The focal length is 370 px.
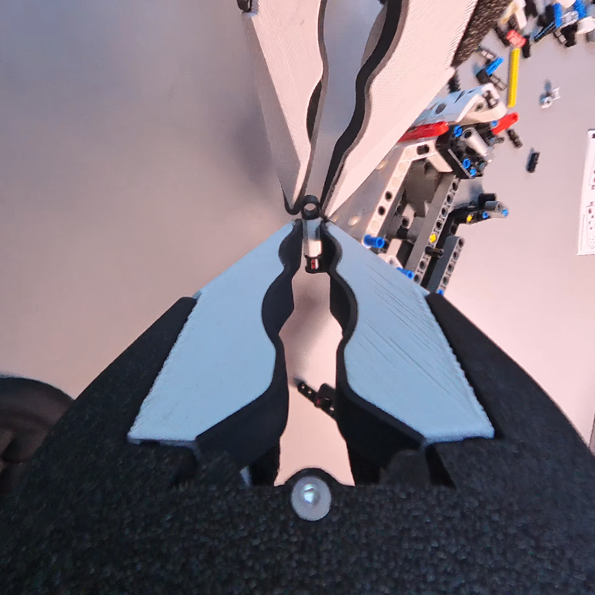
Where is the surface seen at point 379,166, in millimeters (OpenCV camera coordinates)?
(44, -70, 185)

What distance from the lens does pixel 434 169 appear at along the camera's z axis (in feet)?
0.61

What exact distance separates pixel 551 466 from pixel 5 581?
0.260ft

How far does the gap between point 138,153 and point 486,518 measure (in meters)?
0.21

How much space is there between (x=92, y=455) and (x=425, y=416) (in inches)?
2.25

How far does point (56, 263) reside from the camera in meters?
0.20

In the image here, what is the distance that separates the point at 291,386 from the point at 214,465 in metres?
0.20

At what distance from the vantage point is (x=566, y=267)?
31.5 centimetres

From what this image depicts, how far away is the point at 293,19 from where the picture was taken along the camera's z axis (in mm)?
95

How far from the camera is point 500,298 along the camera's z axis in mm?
300

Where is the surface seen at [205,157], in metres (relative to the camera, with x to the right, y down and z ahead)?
(-0.052, -0.080, 0.205)

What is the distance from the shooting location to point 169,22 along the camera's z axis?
0.596 feet

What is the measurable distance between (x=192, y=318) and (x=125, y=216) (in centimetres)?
13.9

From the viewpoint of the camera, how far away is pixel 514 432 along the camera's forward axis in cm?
6.5

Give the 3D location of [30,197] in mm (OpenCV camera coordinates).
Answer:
(-132, -51, 186)

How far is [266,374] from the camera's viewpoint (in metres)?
0.08

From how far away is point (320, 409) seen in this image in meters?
0.27
